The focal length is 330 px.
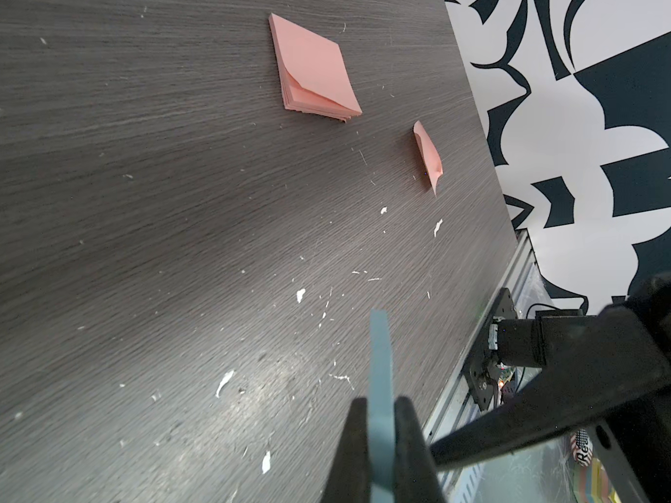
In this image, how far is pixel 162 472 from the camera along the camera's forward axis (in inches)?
7.48

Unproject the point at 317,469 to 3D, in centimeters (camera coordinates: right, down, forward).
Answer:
(-1.1, 15.0, 25.2)

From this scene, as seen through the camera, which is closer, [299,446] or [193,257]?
[193,257]

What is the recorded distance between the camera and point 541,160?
602 mm

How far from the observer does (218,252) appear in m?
0.223

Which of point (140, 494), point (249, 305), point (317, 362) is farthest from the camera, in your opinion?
point (317, 362)

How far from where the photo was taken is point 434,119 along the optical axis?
0.455 m

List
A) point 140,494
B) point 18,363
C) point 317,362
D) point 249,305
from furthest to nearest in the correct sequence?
point 317,362 > point 249,305 > point 140,494 > point 18,363

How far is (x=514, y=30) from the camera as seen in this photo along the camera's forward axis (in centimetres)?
54.6

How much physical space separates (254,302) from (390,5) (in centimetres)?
40.6

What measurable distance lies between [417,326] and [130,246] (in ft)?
0.901

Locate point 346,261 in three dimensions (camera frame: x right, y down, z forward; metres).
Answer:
(0.012, 0.008, 0.299)

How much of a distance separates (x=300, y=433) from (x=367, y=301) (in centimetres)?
11.5

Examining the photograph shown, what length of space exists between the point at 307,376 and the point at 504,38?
647mm

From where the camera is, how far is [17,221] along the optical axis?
0.165m

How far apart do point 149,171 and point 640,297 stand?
0.785 feet

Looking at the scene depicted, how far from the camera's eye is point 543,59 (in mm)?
534

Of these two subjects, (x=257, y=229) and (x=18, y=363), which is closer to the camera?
(x=18, y=363)

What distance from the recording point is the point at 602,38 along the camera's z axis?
0.470 metres

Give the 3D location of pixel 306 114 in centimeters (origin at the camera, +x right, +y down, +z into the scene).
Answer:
(-2.4, -11.4, 29.0)

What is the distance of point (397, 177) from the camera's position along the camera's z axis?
14.61 inches

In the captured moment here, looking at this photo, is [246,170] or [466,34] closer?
[246,170]

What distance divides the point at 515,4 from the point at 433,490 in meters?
0.720
